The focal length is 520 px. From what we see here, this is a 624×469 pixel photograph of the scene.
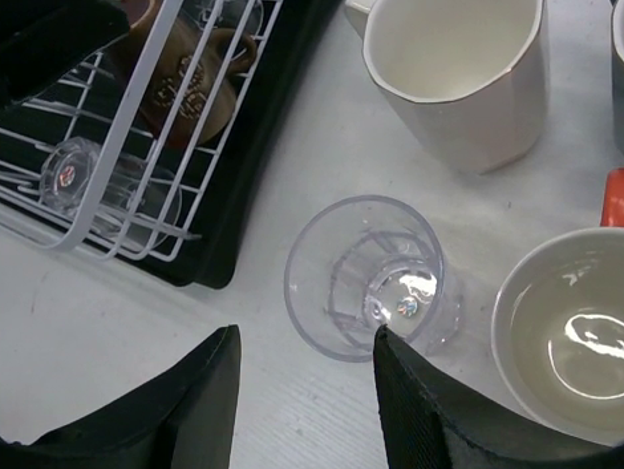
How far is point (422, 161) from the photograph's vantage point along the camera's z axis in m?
0.351

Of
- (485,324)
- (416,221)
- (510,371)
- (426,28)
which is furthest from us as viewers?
(485,324)

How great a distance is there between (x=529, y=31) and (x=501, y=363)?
151mm

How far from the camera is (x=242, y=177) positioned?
0.366 metres

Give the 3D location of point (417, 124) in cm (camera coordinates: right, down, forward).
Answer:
(5.3, -5.5, 26.6)

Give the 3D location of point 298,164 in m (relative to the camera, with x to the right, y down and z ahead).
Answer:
(-0.011, -0.052, 0.396)

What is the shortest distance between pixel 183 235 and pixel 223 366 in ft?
0.802

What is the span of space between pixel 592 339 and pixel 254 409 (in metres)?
0.216

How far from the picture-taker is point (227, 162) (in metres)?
0.365

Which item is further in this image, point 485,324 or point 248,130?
point 248,130

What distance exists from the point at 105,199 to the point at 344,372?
18.4cm

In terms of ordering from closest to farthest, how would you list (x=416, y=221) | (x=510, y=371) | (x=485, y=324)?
1. (x=510, y=371)
2. (x=416, y=221)
3. (x=485, y=324)

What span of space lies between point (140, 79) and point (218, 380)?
21.5cm

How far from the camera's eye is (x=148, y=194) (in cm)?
34.4

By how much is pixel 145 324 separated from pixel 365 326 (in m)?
0.192

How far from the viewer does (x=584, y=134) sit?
1.012 feet

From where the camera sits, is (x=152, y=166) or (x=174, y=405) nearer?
(x=174, y=405)

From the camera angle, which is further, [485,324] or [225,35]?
[225,35]

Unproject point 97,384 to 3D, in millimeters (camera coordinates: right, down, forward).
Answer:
(-179, 125, 425)

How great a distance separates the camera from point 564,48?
32.9cm

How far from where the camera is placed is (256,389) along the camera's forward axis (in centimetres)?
35.7

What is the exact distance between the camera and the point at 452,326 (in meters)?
0.310

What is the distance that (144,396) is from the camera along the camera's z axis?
9.1cm
